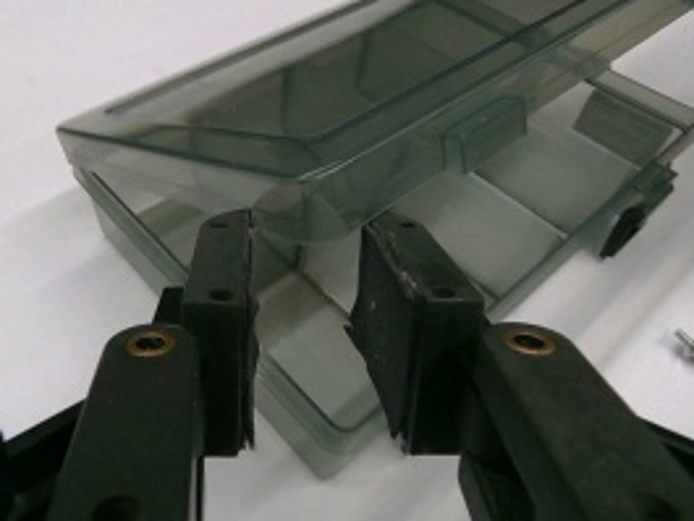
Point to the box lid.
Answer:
[396, 79]

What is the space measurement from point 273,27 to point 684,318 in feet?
0.794

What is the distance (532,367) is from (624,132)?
207 mm

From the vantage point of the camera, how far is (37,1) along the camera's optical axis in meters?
0.309

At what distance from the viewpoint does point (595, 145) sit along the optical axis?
0.214m

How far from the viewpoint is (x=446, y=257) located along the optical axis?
0.304ft

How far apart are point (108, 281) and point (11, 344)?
0.127 feet

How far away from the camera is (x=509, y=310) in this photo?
0.211 metres

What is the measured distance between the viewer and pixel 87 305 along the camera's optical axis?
191mm

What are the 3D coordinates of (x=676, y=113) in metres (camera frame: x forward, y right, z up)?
(0.237, 0.126, 0.057)

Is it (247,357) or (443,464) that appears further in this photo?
(443,464)

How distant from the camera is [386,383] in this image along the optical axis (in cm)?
9.2

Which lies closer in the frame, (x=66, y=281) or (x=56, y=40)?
(x=66, y=281)

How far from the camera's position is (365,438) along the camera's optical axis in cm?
14.0

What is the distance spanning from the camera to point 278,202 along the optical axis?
0.339ft

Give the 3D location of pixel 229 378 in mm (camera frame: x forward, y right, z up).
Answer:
(78, -17, -17)

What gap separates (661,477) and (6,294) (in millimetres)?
200

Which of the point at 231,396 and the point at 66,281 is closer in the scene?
the point at 231,396
